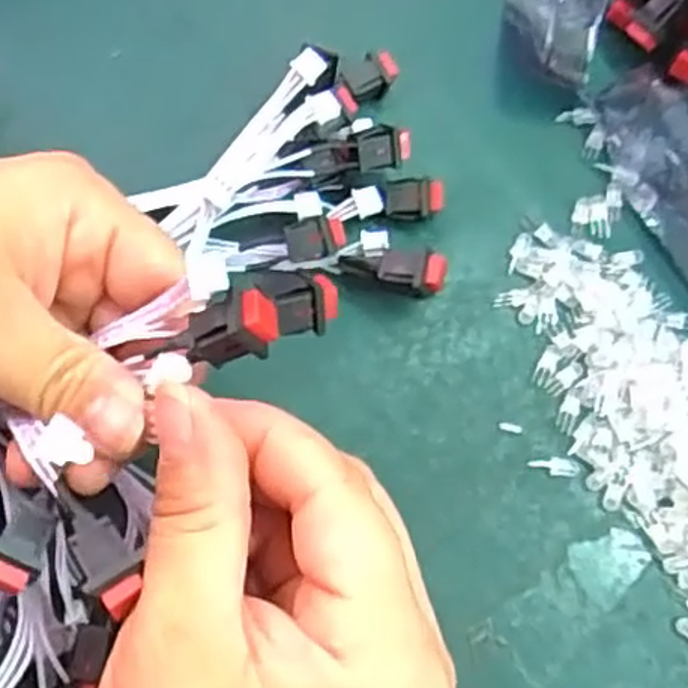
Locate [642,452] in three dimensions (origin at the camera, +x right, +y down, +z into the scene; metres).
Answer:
(0.094, 0.034, 0.310)

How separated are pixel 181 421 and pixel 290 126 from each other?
131mm

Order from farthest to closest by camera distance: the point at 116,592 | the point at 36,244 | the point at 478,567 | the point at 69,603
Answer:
1. the point at 478,567
2. the point at 69,603
3. the point at 36,244
4. the point at 116,592

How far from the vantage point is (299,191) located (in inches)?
12.03

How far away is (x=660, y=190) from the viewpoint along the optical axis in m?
0.334

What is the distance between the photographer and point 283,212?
0.303 metres

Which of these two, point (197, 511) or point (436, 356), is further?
point (436, 356)

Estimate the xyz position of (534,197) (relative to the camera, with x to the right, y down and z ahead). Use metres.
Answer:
(0.066, -0.052, 0.330)

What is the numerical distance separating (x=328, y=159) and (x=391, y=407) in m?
0.084

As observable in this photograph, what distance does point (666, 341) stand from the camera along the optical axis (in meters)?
0.319

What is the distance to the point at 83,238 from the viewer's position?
0.225m

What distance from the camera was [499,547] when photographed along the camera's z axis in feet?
0.999

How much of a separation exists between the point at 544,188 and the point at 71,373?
187mm

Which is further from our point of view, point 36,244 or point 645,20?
point 645,20

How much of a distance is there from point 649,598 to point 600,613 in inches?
0.65

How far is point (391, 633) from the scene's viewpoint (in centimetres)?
18.9

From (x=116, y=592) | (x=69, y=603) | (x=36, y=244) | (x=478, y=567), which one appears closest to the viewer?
(x=116, y=592)

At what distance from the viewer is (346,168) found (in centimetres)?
30.5

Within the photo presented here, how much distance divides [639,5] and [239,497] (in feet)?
0.775

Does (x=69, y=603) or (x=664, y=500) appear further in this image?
(x=664, y=500)

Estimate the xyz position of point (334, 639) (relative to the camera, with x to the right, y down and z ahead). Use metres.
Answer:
(-0.002, 0.057, 0.188)

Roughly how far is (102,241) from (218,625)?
9.6 centimetres

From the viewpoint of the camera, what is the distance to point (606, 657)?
301mm
